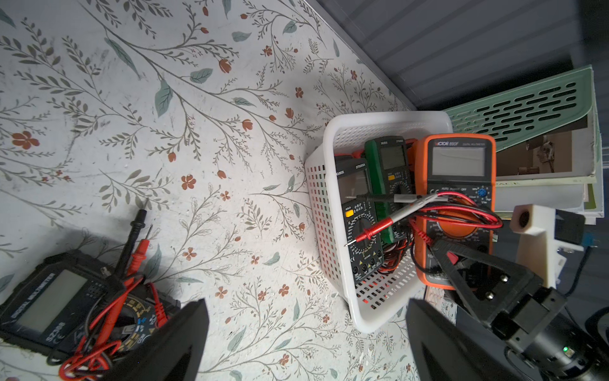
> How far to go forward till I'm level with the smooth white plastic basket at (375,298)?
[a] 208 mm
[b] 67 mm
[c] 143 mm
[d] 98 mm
[c] 143 mm
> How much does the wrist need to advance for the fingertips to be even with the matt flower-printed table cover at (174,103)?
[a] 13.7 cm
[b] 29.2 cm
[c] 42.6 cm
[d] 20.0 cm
[d] 20.0 cm
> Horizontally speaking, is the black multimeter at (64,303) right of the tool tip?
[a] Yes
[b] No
[b] No
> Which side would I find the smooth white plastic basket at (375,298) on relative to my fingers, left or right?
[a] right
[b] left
[a] right
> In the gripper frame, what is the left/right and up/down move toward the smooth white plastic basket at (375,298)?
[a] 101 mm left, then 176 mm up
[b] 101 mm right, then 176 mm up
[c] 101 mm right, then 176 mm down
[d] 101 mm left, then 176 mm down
[c] 101 mm right, then 176 mm down
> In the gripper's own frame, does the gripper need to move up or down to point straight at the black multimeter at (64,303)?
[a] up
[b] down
[b] down
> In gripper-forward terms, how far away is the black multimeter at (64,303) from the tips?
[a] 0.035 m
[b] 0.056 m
[b] 0.056 m
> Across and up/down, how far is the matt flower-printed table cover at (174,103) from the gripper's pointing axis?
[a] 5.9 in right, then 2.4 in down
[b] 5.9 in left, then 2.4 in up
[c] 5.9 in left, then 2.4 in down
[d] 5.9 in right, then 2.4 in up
[b] 5.9 in left, then 2.4 in up
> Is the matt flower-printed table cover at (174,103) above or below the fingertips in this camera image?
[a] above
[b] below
[a] above
